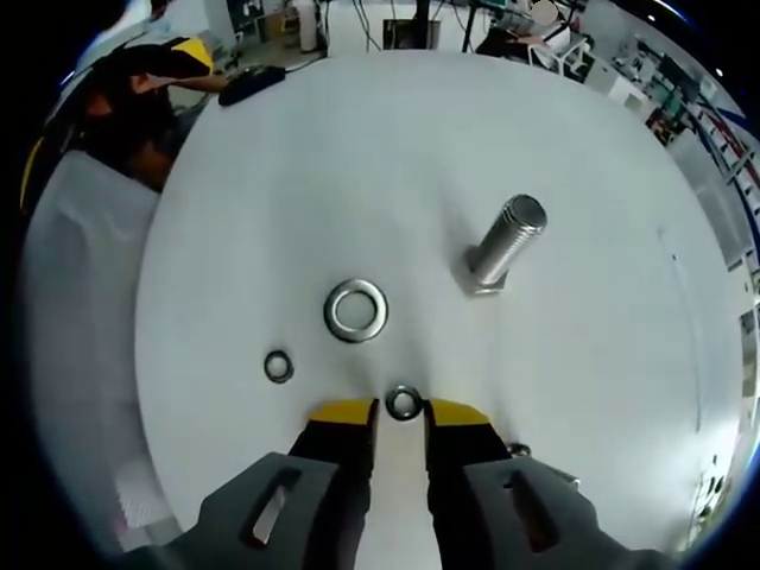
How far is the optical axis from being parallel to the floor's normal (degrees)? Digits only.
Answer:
21
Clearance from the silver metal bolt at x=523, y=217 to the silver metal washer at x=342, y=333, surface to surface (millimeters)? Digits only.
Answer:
46
